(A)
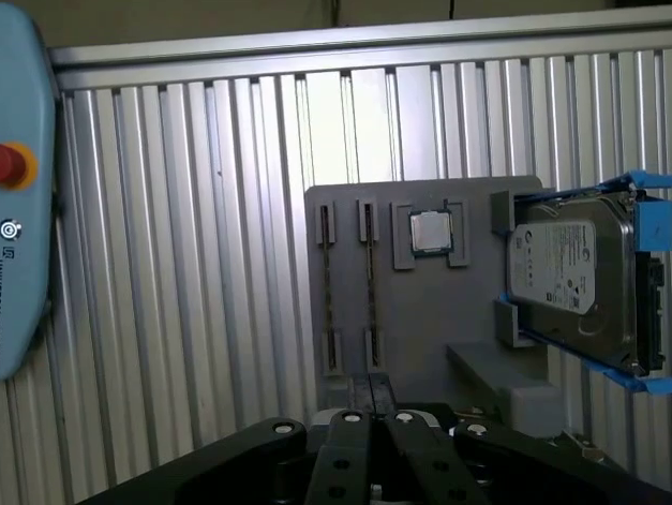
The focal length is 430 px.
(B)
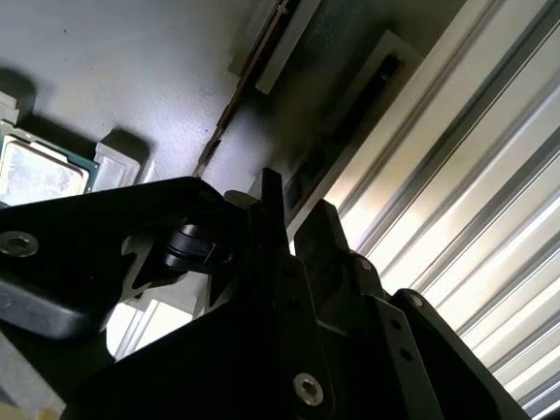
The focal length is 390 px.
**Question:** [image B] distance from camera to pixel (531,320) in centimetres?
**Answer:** Close to 20.8 centimeters.

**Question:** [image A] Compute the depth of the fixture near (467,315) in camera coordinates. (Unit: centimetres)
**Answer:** Estimated at 36.9 centimeters.

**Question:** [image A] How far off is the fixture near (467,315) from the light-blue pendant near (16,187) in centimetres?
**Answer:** approx 38.2 centimeters

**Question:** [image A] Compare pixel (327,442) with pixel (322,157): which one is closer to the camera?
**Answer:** Pixel (327,442), I think.

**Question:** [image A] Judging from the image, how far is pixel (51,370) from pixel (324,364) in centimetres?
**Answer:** My estimate is 24.4 centimeters.

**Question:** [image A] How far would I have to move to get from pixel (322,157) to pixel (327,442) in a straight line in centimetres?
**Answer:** Somewhere around 29.9 centimeters.

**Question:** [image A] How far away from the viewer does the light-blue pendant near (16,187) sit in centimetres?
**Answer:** That's 32.9 centimeters.

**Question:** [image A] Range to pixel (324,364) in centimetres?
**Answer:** The camera is 35.4 centimeters from pixel (324,364).

